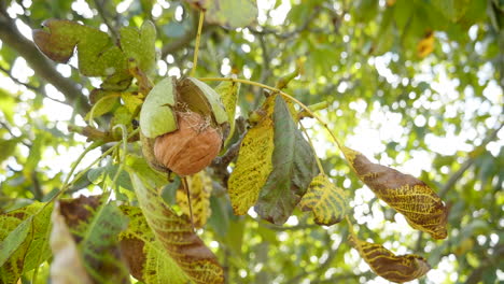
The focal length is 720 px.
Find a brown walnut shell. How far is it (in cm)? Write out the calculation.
Position in the image: (189, 144)
Edges: (162, 164), (214, 128)
Apparent span = √((214 - 162)² + (164 - 128)²) = 63 px
Real span ≈ 3.6 cm
Distance = focal length · real span / apparent span = 720 · 3.6 / 63 = 41.1 cm
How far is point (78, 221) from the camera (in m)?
0.35
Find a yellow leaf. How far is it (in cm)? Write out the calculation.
Position in the image: (253, 162)
Edges: (237, 214), (273, 96)
Apparent span = √((273 - 237)² + (214 - 96)²) = 123 px
Real span ≈ 7.5 cm
Distance = focal length · real span / apparent span = 720 · 7.5 / 123 = 43.9 cm
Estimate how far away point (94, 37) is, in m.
0.47
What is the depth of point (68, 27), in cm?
46.8
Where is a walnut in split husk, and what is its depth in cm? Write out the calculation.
Position in the image: (182, 126)
Edges: (177, 173), (187, 77)
Apparent span = √((187 - 177)² + (173 - 77)²) = 97 px
Real span ≈ 5.4 cm
Distance = focal length · real span / apparent span = 720 · 5.4 / 97 = 40.1 cm
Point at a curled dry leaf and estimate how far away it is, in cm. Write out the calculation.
Position in the image: (403, 194)
Edges: (344, 150), (446, 230)
Apparent span = √((446 - 344)² + (230 - 150)²) = 130 px
Real span ≈ 7.8 cm
Distance = focal length · real span / apparent span = 720 · 7.8 / 130 = 43.2 cm
